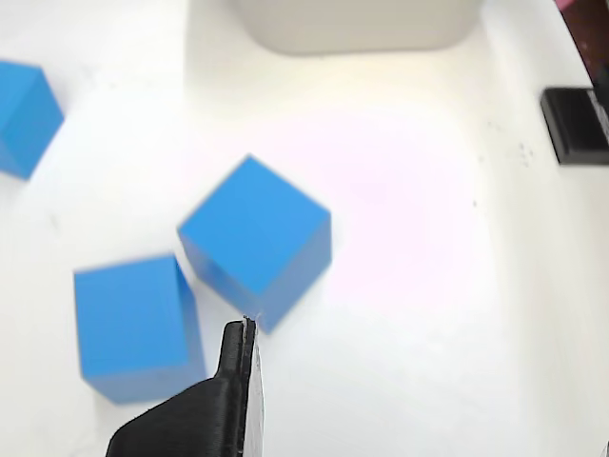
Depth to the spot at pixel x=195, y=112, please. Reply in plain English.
From where the picture was taken, the spot at pixel x=195, y=112 is about 0.375 m away.

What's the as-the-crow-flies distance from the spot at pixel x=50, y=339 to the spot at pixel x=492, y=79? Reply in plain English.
A string stretched from the spot at pixel x=50, y=339 to the spot at pixel x=492, y=79 would measure 0.300 m.

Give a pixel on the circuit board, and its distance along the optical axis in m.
I don't see any circuit board in this image.

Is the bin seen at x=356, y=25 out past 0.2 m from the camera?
yes

